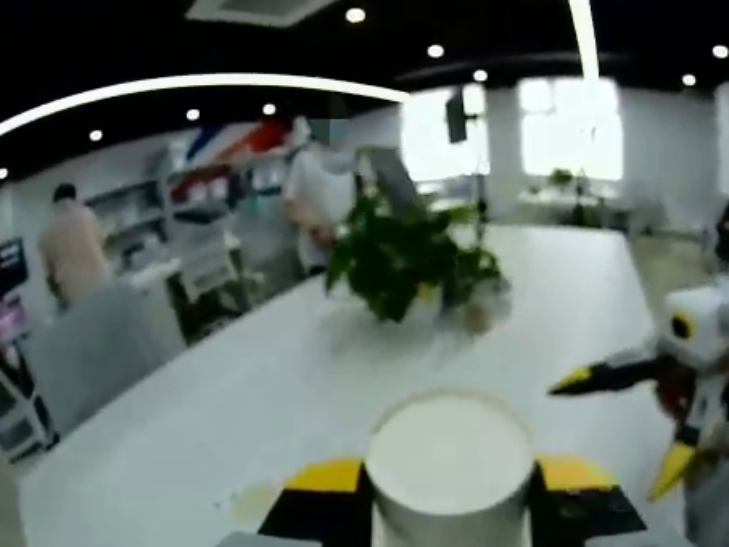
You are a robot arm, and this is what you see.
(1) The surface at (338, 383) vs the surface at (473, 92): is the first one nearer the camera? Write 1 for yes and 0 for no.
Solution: 1
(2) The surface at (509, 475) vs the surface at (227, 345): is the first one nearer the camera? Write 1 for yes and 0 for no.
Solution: 1
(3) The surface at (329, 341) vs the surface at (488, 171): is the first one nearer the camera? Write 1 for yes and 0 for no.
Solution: 1
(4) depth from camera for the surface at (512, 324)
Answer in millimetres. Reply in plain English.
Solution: The z-distance from the camera to the surface at (512, 324) is 756mm.
